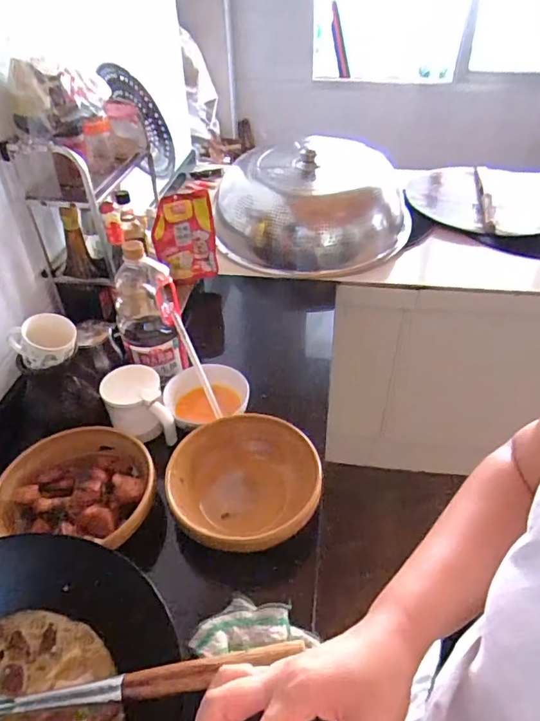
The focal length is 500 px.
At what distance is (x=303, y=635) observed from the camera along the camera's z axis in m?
0.64

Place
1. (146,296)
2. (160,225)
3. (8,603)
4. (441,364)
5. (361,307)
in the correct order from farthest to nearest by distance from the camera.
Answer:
(441,364) → (361,307) → (160,225) → (146,296) → (8,603)

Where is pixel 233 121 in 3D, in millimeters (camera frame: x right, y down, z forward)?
(-191, -1236, 2584)

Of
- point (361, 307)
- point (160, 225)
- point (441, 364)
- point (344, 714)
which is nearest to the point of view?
point (344, 714)

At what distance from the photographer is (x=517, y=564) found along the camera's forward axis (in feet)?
0.94

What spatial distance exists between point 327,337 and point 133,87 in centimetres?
78.7

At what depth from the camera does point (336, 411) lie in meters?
1.55

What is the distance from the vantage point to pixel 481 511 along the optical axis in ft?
1.33

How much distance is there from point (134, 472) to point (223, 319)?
2.071 ft

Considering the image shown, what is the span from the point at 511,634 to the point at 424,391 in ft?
4.23

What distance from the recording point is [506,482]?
41.3cm

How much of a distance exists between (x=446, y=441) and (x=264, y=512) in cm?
104.1

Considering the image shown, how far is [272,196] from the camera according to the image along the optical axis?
1.30m

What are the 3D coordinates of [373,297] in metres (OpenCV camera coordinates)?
(0.268, -0.163, 1.288)

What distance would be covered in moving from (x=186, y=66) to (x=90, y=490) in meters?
2.05

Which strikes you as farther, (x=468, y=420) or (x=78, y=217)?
(x=468, y=420)

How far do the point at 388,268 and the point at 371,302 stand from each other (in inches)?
5.04

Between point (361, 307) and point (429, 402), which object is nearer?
point (361, 307)

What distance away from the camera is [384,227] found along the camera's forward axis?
136.9 cm

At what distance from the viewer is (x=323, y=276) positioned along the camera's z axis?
4.248ft

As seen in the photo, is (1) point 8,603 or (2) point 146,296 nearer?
(1) point 8,603

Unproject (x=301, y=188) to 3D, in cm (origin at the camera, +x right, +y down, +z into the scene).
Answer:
(8.2, -45.3, 132.0)

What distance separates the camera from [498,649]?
278mm
